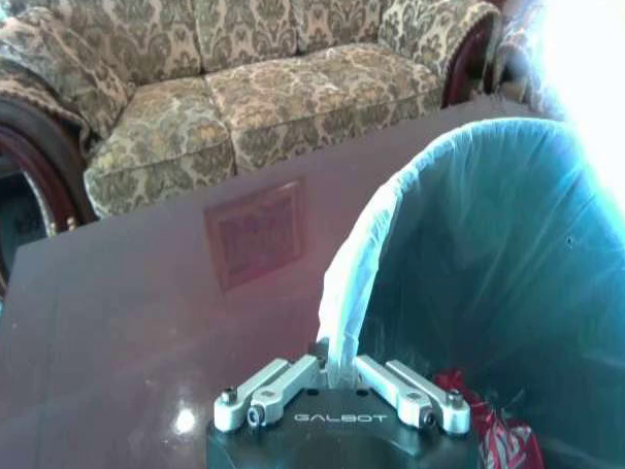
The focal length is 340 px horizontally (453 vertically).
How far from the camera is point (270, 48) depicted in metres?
1.773

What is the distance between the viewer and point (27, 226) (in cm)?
125.0

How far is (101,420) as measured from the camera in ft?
1.712

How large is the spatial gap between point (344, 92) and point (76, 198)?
43.69 inches

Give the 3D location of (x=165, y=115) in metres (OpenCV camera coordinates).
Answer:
(-0.584, -0.353, 1.334)

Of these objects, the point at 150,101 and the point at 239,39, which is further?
the point at 239,39

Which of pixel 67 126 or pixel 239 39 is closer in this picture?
pixel 67 126

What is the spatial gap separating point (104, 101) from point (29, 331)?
833 mm

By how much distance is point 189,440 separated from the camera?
1.629 ft

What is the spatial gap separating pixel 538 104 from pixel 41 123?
6.515 ft

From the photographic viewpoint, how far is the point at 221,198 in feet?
3.058

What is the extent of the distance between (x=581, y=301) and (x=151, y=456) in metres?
0.538

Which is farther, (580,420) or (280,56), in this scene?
(280,56)

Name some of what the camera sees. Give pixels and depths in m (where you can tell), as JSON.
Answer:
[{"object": "trash bin", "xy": [515, 268], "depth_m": 0.286}, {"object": "red-white can", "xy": [490, 437]}]

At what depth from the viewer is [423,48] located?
5.686ft

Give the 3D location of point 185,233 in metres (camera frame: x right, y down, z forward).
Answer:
(-0.316, -0.002, 0.832)

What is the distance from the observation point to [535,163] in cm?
25.3

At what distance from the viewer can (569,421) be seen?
0.273m
